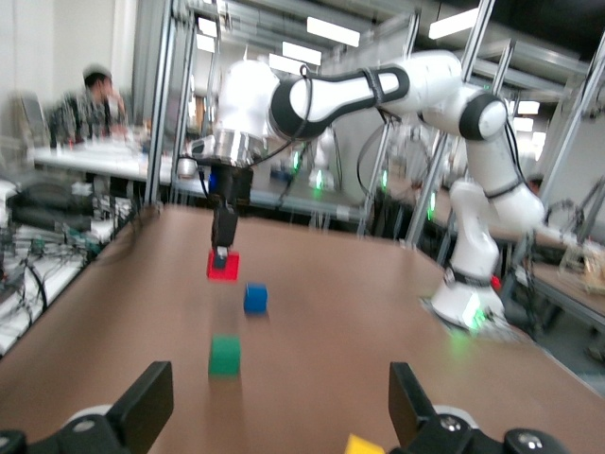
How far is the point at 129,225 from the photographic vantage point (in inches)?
47.69

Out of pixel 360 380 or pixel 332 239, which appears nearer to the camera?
pixel 360 380

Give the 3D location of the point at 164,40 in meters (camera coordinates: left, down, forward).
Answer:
(0.494, -0.671, 1.278)

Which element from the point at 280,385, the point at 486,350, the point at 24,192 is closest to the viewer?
the point at 280,385

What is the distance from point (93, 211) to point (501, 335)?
1304 millimetres

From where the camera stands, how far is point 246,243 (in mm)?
1294

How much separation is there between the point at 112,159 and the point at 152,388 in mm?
2397

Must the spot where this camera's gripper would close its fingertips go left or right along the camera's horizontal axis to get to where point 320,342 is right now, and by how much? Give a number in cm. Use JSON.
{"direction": "right", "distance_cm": 4.4}

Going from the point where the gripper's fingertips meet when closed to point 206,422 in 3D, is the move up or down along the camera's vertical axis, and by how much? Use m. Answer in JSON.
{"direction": "down", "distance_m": 0.221}

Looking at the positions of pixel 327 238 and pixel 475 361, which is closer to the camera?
pixel 475 361

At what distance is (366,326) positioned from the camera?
911mm

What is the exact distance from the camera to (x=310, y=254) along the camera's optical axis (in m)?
1.327

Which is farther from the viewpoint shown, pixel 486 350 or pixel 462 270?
pixel 462 270

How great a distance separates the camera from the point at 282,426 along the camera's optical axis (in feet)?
1.845

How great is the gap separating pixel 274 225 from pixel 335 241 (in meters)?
0.268

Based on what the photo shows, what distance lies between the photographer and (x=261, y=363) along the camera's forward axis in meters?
0.694

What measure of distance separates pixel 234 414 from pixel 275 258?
679 mm

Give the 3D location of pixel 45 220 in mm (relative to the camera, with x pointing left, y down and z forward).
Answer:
(722, -28, 1010)

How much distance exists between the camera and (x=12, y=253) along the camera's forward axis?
83.6cm

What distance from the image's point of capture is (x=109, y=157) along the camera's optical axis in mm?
2239

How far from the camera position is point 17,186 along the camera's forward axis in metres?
1.142

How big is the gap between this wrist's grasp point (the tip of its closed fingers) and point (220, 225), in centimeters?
51.1

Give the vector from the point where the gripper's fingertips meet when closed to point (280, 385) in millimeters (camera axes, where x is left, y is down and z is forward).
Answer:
(34, 212, 485)

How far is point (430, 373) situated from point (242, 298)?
46.6cm

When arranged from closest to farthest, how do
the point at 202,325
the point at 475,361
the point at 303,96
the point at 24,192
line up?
the point at 303,96
the point at 202,325
the point at 475,361
the point at 24,192

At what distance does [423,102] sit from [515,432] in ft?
2.272

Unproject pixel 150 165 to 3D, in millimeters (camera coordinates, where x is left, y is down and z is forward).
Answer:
(597, -254, 1409)
